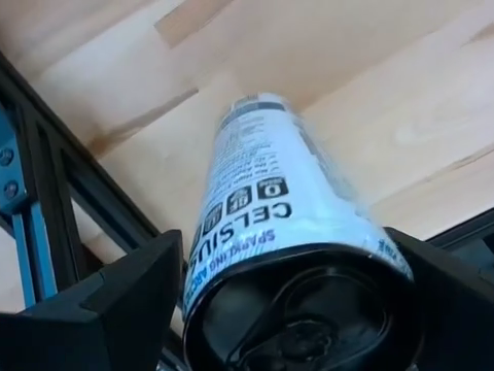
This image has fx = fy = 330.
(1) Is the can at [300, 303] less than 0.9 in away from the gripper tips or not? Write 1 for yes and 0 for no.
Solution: 0
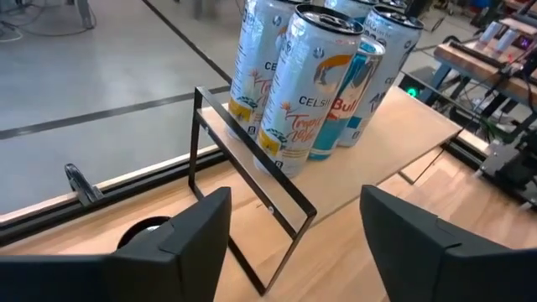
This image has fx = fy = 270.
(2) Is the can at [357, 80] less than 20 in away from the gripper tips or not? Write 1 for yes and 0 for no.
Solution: 1
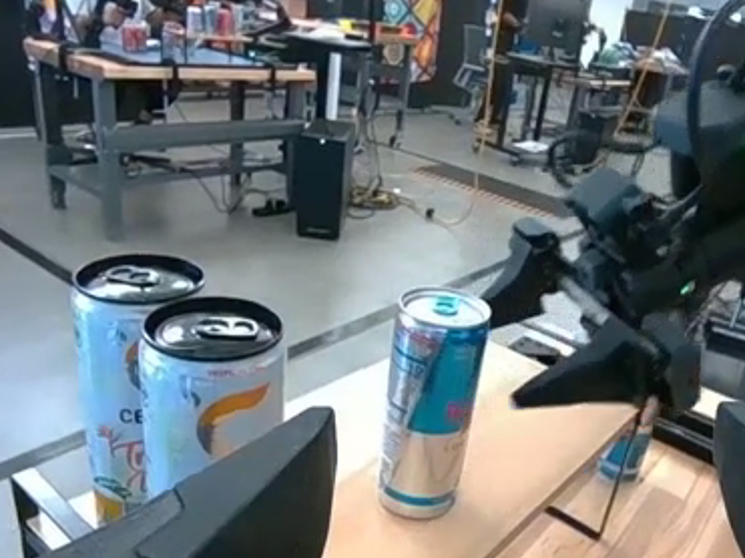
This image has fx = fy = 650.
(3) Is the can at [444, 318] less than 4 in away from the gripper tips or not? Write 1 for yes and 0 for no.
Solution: 0
